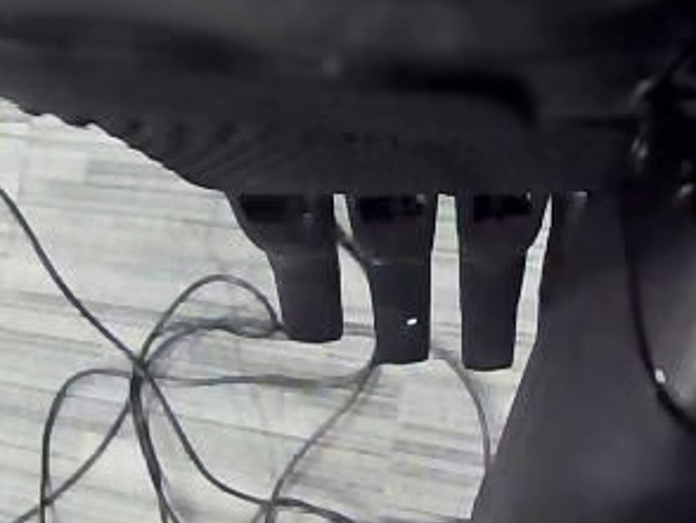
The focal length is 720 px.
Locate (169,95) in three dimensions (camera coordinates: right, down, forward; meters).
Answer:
(-0.013, -0.012, 0.064)

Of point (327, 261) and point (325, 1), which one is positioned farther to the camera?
point (327, 261)

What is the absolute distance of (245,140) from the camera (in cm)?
7.3

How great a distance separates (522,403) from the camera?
9.0 centimetres

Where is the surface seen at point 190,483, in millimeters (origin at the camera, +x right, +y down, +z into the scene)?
(-165, 236, 784)

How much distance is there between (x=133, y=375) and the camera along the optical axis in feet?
2.786

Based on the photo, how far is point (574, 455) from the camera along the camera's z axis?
7.0 cm

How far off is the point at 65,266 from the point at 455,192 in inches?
35.62

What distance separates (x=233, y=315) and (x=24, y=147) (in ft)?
1.193

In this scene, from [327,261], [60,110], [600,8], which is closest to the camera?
[600,8]

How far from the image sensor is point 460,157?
71 mm

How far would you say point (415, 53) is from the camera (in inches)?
2.12

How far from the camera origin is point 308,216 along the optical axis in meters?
0.122

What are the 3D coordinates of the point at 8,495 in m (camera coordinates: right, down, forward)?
(-0.384, 0.275, 0.898)

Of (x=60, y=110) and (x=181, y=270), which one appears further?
(x=181, y=270)

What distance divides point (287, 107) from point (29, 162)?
997 mm

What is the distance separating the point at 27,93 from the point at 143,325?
81.5cm

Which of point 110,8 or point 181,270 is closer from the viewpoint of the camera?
point 110,8

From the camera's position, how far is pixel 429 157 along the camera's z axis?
0.073 metres

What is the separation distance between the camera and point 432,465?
65.8 centimetres

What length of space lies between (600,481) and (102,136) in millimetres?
937

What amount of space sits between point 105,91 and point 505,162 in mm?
34

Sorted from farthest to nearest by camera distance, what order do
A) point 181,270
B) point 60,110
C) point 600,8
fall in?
point 181,270
point 60,110
point 600,8
